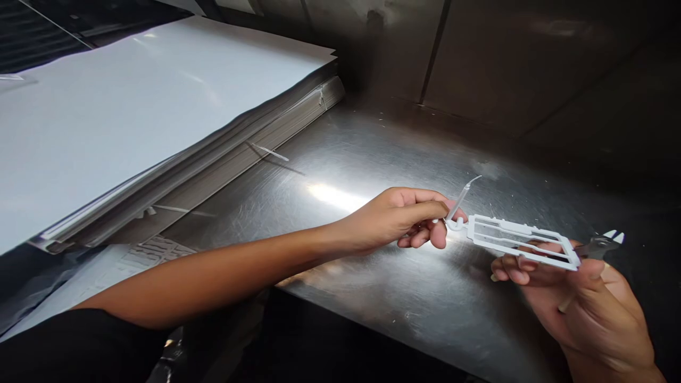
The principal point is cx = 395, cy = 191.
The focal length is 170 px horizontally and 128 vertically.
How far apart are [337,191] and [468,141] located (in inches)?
12.13

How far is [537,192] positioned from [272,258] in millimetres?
436

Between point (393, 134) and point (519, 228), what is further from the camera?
point (393, 134)

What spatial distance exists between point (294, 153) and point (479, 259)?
0.405m

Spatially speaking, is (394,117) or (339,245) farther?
(394,117)

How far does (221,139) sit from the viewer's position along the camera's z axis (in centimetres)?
22.9

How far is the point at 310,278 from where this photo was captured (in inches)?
9.11

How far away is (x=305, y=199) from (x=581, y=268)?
336 millimetres

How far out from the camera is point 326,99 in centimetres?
34.8

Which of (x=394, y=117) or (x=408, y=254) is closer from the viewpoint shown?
(x=408, y=254)

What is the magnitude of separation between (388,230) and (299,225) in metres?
0.184

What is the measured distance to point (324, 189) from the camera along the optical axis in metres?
0.290

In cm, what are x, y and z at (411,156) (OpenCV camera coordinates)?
(3.1, -9.1, 33.5)

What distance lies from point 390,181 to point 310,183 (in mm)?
138

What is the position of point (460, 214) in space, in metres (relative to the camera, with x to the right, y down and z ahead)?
(0.068, 0.032, 0.176)

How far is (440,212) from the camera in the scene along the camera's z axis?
15.9 centimetres

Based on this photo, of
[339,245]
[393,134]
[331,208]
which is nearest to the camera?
[339,245]

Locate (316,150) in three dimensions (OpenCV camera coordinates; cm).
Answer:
(-15.5, -10.7, 33.1)

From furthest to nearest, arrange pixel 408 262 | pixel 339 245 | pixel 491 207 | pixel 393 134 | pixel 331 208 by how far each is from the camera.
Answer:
pixel 393 134 → pixel 491 207 → pixel 331 208 → pixel 408 262 → pixel 339 245

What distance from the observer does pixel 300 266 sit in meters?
0.178

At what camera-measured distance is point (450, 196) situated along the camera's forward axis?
0.997 feet

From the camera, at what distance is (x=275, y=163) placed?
30.9 centimetres

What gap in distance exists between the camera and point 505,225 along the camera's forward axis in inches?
6.74
